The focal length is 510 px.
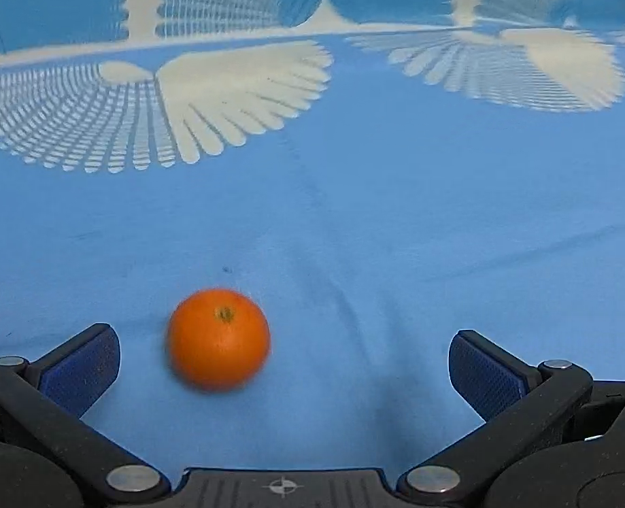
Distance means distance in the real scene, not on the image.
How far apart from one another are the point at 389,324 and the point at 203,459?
88 mm

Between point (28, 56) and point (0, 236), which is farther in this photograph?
point (28, 56)

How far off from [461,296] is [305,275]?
6.7 cm

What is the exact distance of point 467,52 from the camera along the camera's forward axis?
389 millimetres

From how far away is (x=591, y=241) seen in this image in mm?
233

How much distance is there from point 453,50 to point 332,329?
29.6 cm

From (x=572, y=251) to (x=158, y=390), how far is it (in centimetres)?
19.7

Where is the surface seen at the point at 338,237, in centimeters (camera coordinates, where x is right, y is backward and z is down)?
(1.2, -23.3, -0.7)

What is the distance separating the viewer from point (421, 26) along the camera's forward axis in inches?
16.68

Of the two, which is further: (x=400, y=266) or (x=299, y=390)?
(x=400, y=266)

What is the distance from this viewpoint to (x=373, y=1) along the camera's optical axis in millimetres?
407

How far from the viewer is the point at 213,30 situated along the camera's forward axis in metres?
0.379

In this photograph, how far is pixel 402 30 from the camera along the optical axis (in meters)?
0.413

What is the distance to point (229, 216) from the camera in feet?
0.792

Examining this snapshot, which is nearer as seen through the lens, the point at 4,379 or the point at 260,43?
the point at 4,379

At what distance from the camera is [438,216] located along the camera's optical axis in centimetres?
24.5

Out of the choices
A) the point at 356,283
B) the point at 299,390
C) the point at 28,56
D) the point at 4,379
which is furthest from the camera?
the point at 28,56

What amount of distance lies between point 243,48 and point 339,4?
0.097m

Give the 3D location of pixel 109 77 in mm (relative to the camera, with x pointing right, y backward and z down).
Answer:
(-150, -338, -129)

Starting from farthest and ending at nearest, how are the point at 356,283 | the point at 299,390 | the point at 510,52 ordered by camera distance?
the point at 510,52 → the point at 356,283 → the point at 299,390

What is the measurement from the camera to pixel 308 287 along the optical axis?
0.211 m

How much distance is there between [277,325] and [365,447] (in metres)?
0.061

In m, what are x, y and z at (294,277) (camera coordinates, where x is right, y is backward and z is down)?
(-0.007, -0.215, 0.010)
